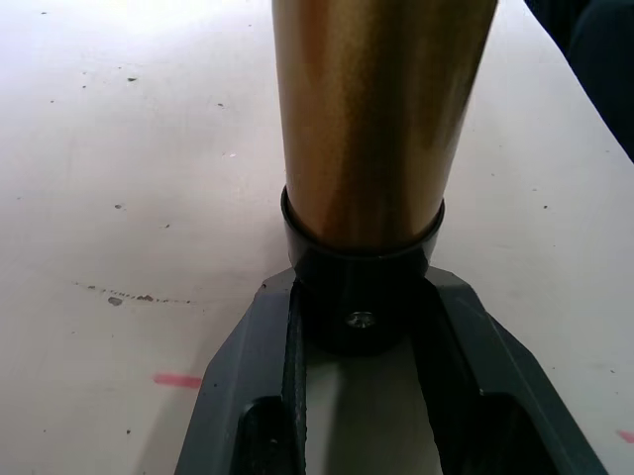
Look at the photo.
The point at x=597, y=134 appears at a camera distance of 0.153 metres.
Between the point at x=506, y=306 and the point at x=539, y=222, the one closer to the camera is the point at x=506, y=306.
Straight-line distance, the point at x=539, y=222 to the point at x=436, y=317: 0.073 metres.
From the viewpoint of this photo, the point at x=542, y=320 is 0.099 metres away.
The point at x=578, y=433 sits 0.056 metres from the camera.
